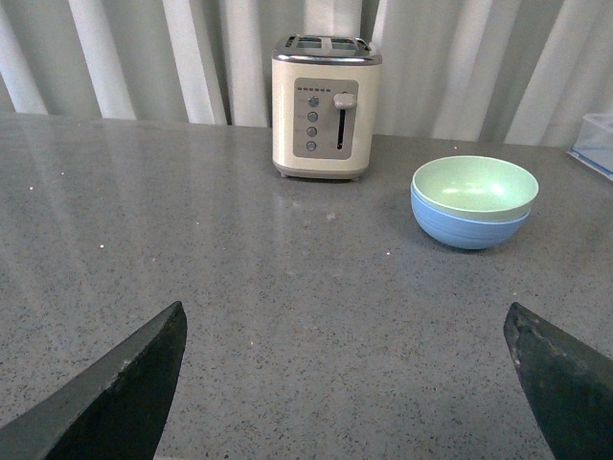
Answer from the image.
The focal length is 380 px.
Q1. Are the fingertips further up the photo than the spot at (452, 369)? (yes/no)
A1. Yes.

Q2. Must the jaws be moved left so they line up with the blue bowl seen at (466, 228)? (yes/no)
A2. No

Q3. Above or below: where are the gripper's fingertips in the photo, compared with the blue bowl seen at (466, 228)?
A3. In the photo, the gripper's fingertips are below the blue bowl seen at (466, 228).

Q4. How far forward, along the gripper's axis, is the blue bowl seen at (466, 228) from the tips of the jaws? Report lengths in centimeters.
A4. Looking down the gripper's axis, the fingertips are behind the blue bowl seen at (466, 228) by 27.9 cm.

